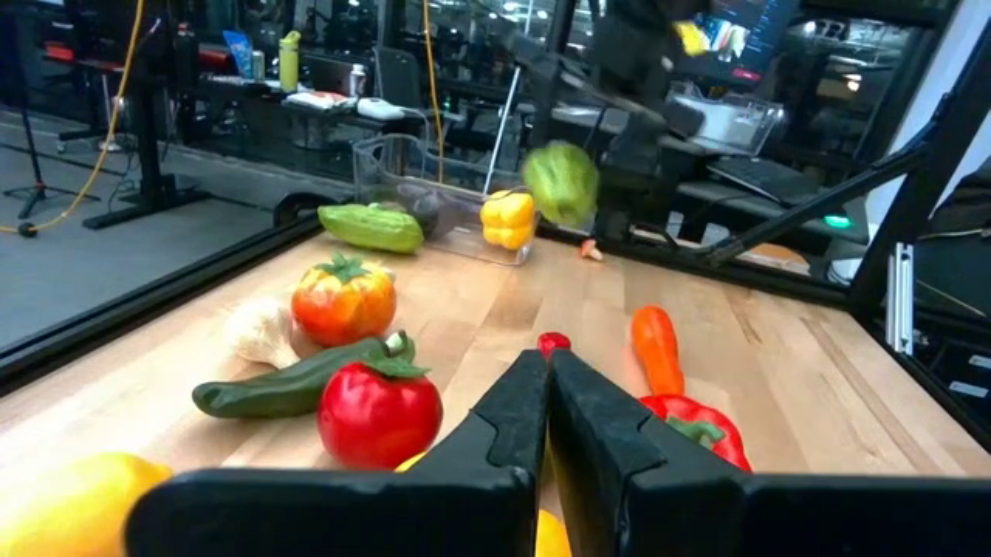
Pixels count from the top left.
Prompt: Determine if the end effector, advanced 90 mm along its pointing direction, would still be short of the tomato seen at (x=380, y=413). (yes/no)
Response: yes

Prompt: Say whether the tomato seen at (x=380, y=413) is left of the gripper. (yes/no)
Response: yes

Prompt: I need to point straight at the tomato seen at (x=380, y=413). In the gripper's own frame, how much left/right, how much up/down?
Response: left by 78 mm / down by 108 mm

